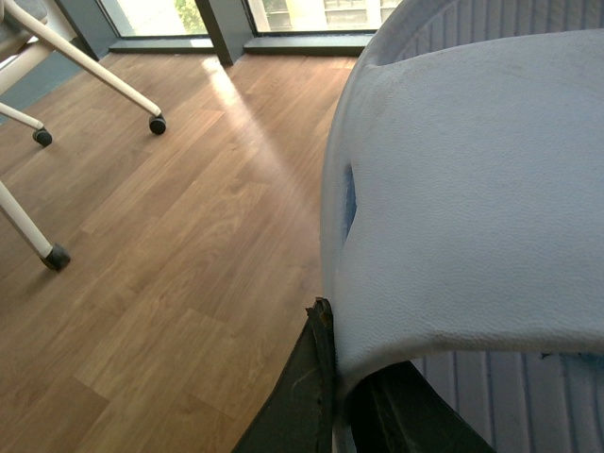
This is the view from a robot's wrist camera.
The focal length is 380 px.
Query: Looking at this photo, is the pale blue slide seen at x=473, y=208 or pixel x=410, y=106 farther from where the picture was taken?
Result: pixel x=410, y=106
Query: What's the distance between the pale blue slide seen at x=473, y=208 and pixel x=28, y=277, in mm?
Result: 1063 millimetres
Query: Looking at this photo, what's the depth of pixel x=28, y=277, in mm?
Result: 879 millimetres
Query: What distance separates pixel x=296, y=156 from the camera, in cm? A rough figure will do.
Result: 92 centimetres
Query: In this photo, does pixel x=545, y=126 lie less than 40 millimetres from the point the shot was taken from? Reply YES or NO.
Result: NO
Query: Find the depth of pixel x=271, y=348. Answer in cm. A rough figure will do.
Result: 61 centimetres
